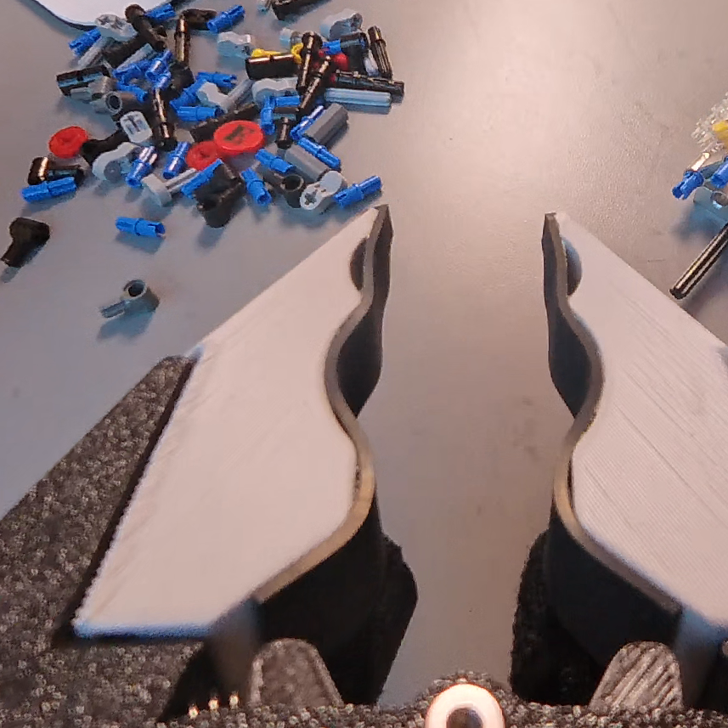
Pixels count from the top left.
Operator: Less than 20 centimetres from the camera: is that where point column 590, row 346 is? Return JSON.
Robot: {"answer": true}
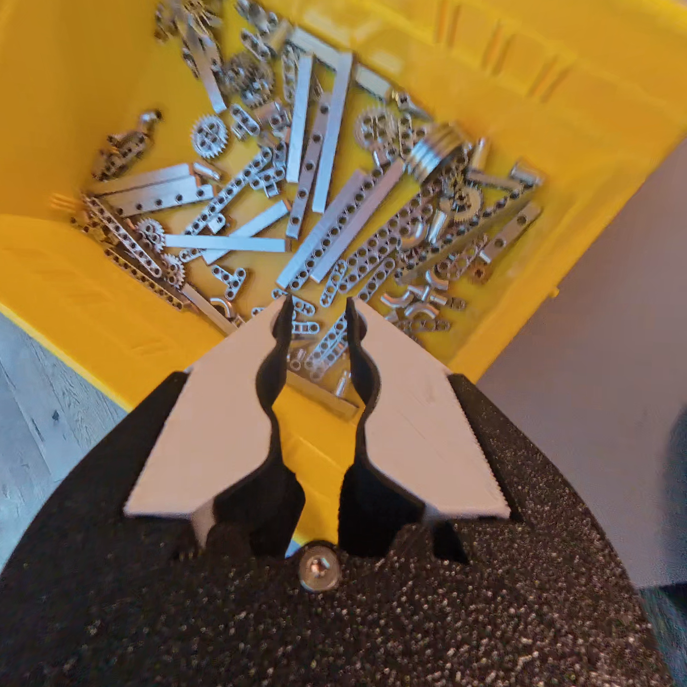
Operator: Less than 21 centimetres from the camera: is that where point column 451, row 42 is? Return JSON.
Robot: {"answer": true}
